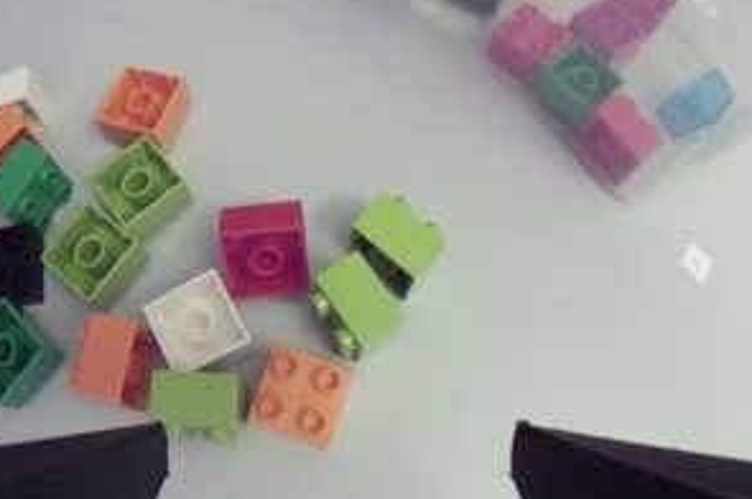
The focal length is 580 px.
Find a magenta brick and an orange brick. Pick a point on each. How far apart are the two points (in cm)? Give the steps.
Magenta brick: at (531, 36), depth ≈ 22.7 cm
Orange brick: at (299, 403), depth ≈ 20.7 cm
Offset across the image ≈ 18.0 cm
Depth offset = 22.7 - 20.7 = 2.0 cm
Total distance = sqrt(offset across the image^2 + depth offset^2) = sqrt(18.0^2 + 2.0^2) = 18.1 cm
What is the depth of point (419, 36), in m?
0.279
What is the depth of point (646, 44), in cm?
17.6
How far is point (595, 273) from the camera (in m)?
0.246
